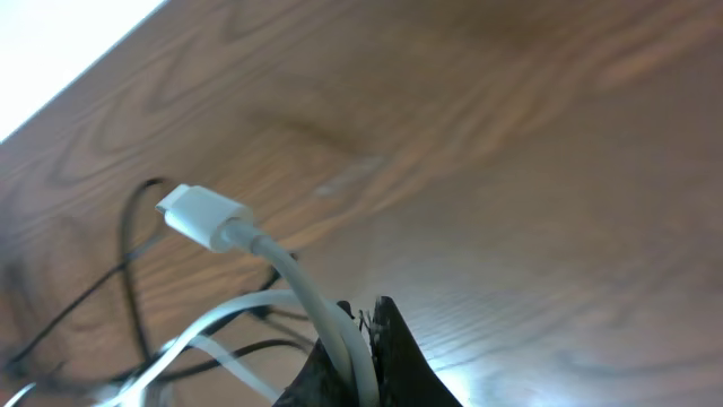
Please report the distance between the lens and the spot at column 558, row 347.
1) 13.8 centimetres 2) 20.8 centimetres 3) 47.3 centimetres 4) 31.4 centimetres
4) 31.4 centimetres
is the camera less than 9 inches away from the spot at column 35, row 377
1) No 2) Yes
1) No
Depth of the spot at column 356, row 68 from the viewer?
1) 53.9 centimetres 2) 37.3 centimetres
2) 37.3 centimetres
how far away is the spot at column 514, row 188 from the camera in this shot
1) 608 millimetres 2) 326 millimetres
2) 326 millimetres
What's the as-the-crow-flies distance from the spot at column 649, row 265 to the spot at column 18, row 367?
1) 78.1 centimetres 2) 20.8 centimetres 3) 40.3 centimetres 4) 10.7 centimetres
1) 78.1 centimetres
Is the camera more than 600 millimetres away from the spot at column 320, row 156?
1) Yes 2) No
2) No
